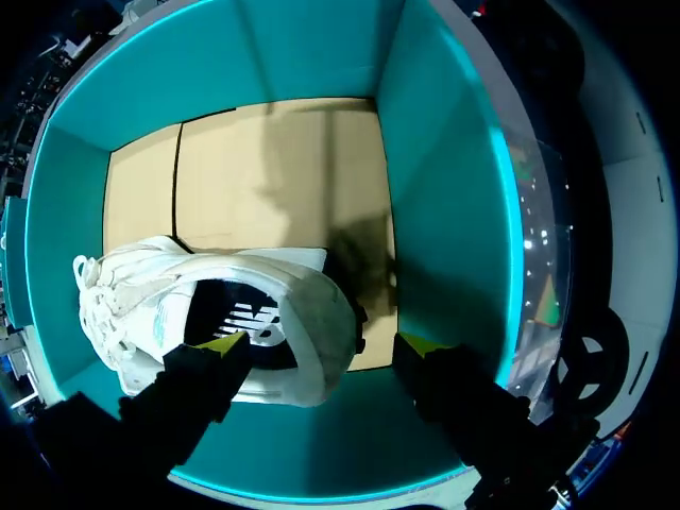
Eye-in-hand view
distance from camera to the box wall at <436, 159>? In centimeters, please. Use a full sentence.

The range from the camera to the box wall at <436, 159> is 10.9 cm.

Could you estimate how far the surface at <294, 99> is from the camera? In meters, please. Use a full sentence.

The depth of the surface at <294, 99> is 0.188 m.

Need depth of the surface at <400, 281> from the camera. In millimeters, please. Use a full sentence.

Looking through the camera, the surface at <400, 281> is about 189 mm away.

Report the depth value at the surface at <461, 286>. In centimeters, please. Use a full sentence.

The surface at <461, 286> appears at a camera distance of 9.7 cm.

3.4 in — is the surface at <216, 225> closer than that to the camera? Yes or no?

No

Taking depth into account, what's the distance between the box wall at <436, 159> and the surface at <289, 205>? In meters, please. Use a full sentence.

A straight line from the box wall at <436, 159> to the surface at <289, 205> would be 0.127 m long.

